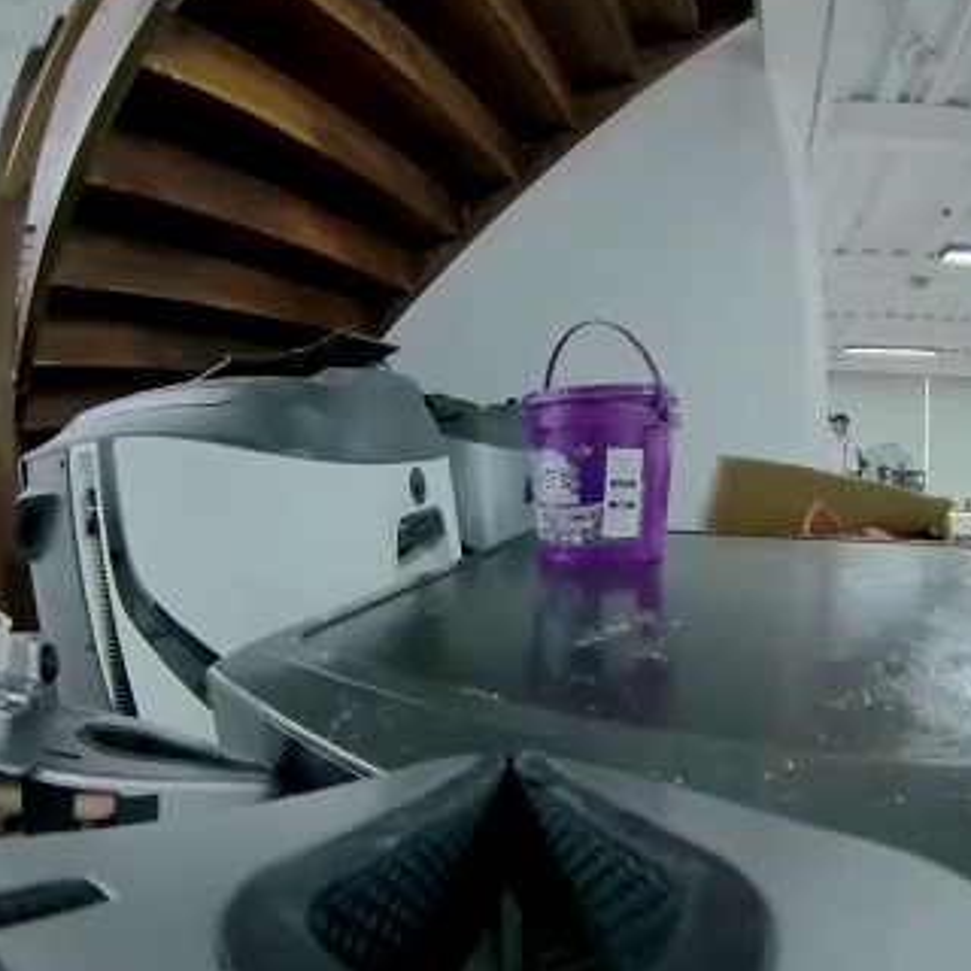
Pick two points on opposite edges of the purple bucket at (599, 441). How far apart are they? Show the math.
True size ≈ 13.2 cm
Edge pixels: (532, 447), (668, 436)
Size in pixels = √((668 - 532)² + (447 - 436)²) = 136 px
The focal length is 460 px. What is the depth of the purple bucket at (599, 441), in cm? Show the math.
Distance = focal length · true size / size in pixels = 460 · 13.2 / 136 = 44.6 cm
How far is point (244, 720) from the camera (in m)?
0.20
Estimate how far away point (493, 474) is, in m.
1.14
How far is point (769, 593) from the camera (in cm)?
33.3
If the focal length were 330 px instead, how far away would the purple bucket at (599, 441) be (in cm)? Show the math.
Distance = focal length · true size / size in pixels = 330 · 13.2 / 136 = 32.0 cm
